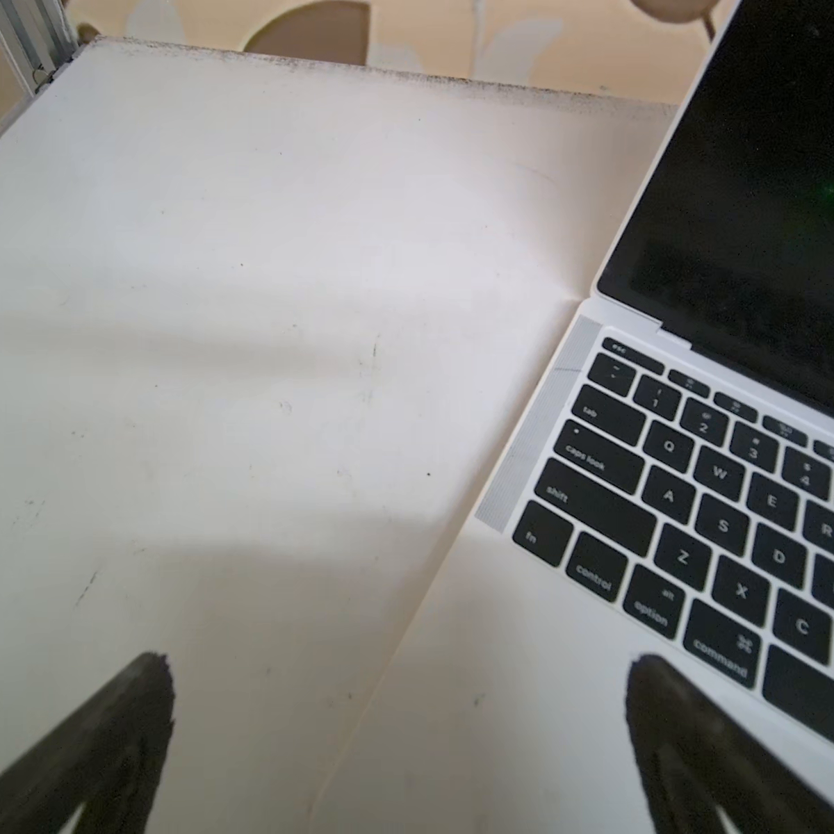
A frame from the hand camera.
How far ahead along the tool axis is the slim silver laptop at (x=777, y=499) from the TCP? I need it in millimetres. Tell me briefly.
About 72 mm, forward only.
which way to nudge the arm for the slim silver laptop at (x=777, y=499), left or right
Tell me briefly.
Right!
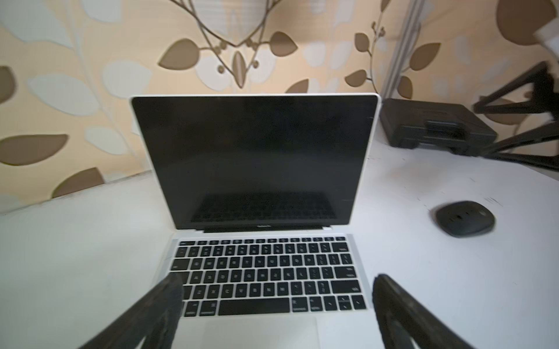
How far ahead along the tool axis is the mouse at (x=464, y=218) from the TCP? I need it in millimetres. Tell me briefly.
About 206 mm, forward only.
which way to nudge the arm for the mouse at (x=464, y=218), left or right
Tell me briefly.
Right!
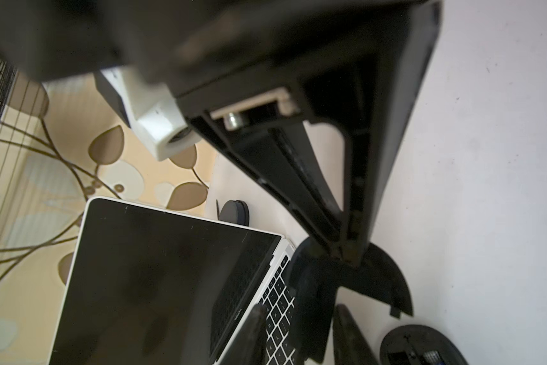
How far ahead along the tool axis is the laptop at (x=170, y=277) from the TCP? I need it in millimetres. Tell me briefly.
About 121 mm, forward only.
which way to nudge the arm for the laptop at (x=170, y=277), left or right
Tell me briefly.
Left!
